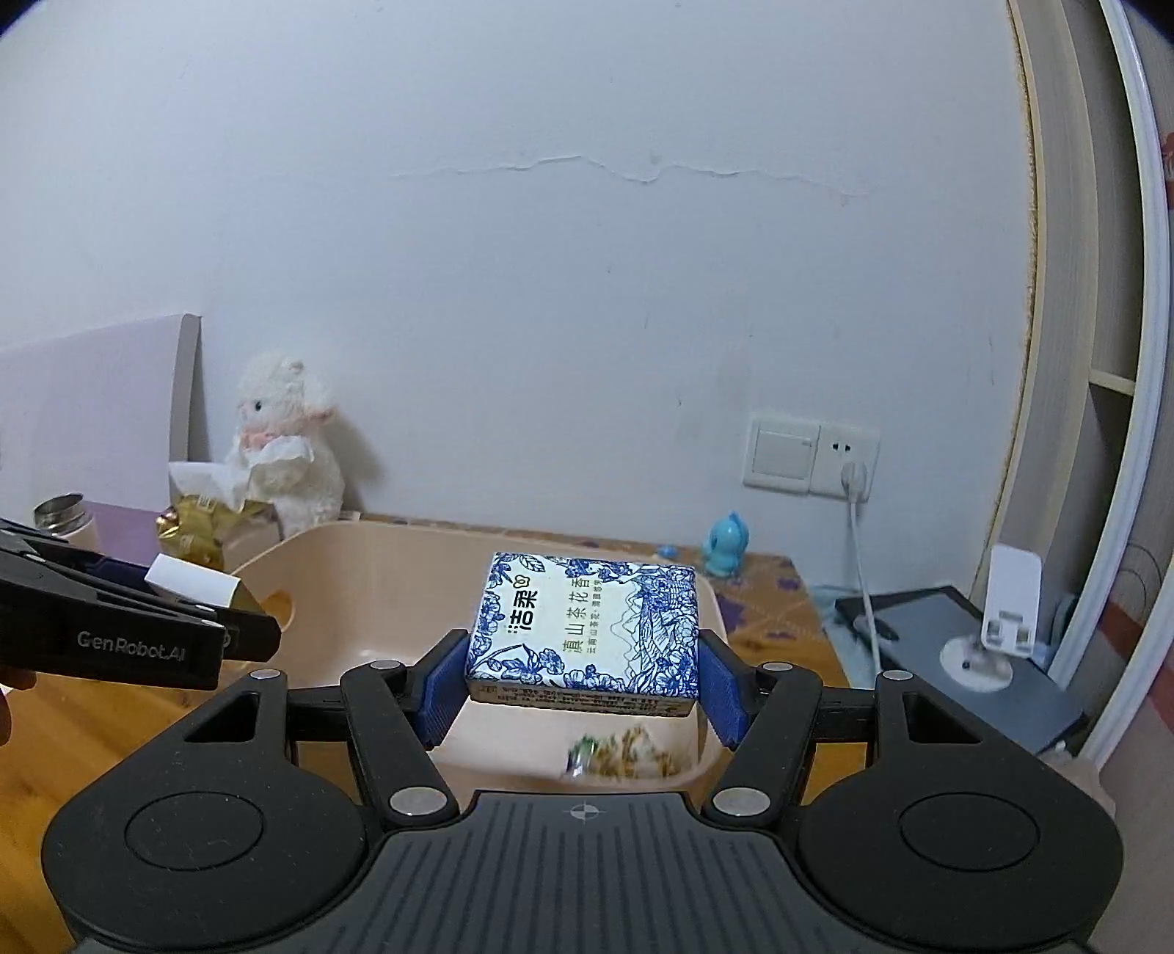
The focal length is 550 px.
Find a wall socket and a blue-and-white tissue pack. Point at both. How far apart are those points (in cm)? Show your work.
Wall socket: at (841, 445), depth ≈ 62.0 cm
Blue-and-white tissue pack: at (564, 634), depth ≈ 13.2 cm
Gap in the image plane ≈ 33.6 cm
Depth gap = 62.0 - 13.2 = 48.8 cm
Straight-line distance = √(gap in the image plane² + depth gap²) = √(33.6² + 48.8²) = 59.2 cm
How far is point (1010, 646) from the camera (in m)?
0.412
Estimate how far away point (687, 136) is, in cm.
50.8
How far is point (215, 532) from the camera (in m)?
0.486
